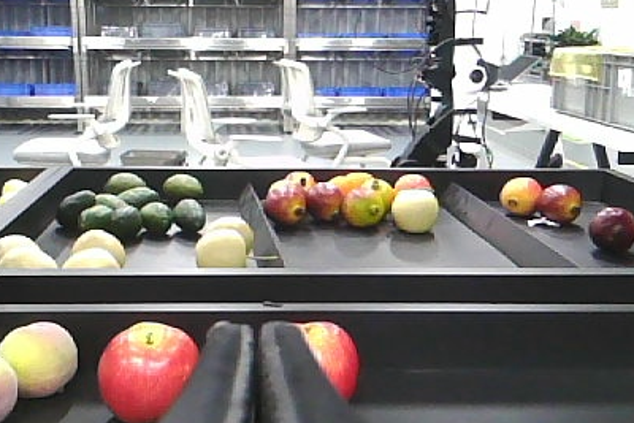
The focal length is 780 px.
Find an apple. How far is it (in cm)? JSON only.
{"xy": [148, 362], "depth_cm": 71.8}
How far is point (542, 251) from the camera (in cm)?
116.2
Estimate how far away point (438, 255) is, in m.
1.27
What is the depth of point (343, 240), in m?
1.35
